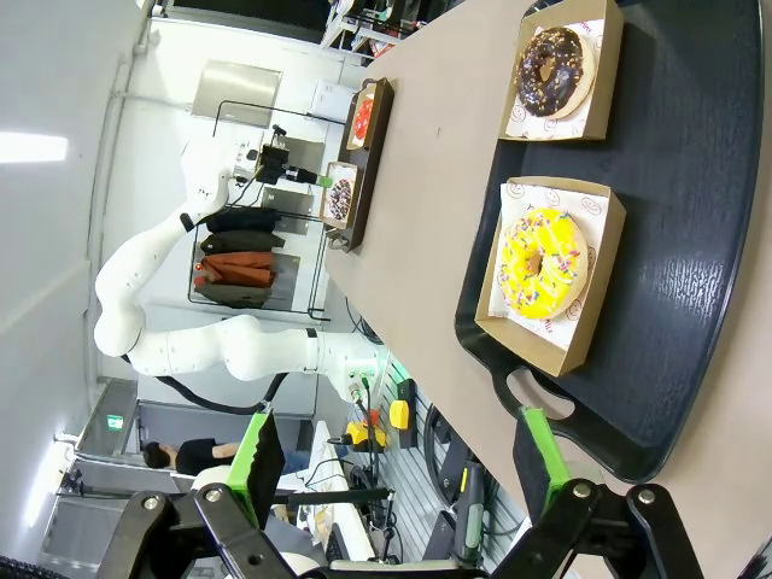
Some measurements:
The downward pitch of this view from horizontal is 21 deg.
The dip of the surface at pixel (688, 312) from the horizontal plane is 0 deg.
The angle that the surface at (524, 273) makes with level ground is 6 deg.
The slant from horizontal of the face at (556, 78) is 5 deg.
